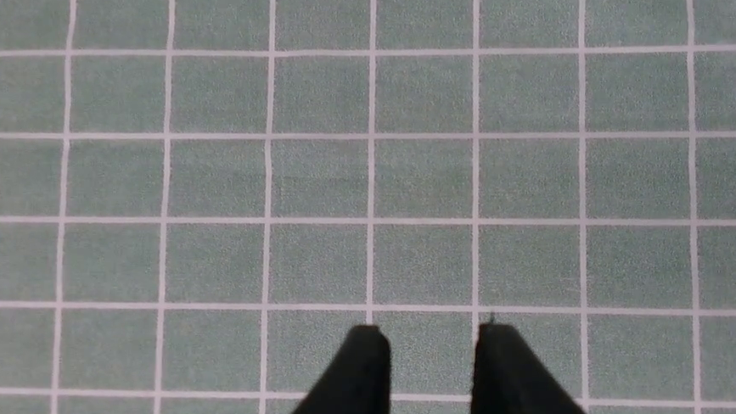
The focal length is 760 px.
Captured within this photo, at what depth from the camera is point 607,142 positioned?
0.338m

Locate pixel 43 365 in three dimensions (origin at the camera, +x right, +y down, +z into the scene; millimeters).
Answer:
(-147, 72, 361)

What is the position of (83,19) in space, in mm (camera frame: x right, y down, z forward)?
(-134, -89, 371)

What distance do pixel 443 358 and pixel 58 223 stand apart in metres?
0.187

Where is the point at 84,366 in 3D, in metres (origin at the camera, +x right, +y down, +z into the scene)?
(-0.128, 0.072, 0.359)

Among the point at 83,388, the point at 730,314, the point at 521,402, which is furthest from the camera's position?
the point at 83,388

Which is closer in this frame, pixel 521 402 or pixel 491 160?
pixel 521 402

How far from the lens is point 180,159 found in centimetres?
36.0

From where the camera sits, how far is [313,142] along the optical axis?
1.160 ft

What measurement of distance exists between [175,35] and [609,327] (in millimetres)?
240

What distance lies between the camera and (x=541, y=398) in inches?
3.57

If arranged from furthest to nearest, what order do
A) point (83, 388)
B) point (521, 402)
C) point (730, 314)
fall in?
point (83, 388), point (730, 314), point (521, 402)

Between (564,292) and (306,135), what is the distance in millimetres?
137

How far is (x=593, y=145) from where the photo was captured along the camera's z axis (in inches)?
13.33

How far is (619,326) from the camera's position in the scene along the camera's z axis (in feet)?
1.090

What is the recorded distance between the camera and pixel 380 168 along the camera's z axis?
349 millimetres

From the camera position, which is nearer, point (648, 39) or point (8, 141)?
point (648, 39)

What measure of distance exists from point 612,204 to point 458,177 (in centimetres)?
6.9

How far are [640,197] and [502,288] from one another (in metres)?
0.074

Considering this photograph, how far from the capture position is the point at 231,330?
0.352m

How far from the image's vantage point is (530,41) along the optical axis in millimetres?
345

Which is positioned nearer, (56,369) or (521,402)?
(521,402)

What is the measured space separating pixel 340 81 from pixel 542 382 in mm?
273
